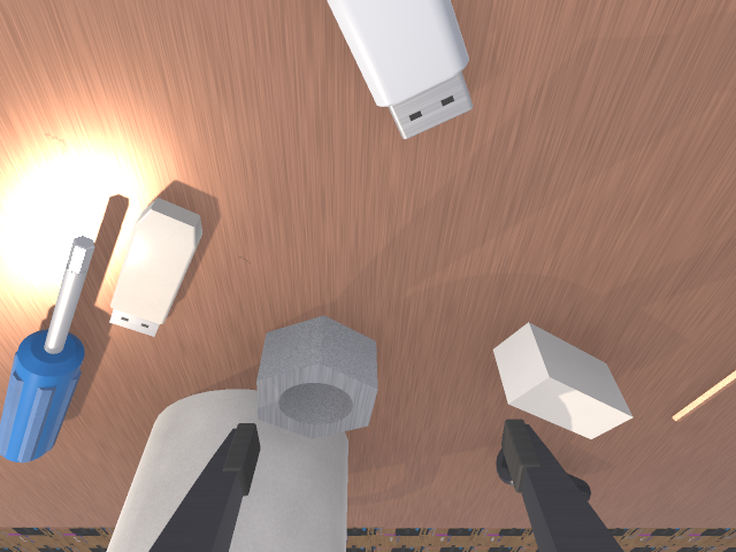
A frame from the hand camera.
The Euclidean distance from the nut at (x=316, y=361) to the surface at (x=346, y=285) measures 1 in.
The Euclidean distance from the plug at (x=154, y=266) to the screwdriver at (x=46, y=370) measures 2 in.
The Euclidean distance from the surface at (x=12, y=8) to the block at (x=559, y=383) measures 7 in.
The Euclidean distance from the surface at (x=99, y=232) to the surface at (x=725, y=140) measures 7 in.
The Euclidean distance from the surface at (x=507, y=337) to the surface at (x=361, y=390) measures 2 in.
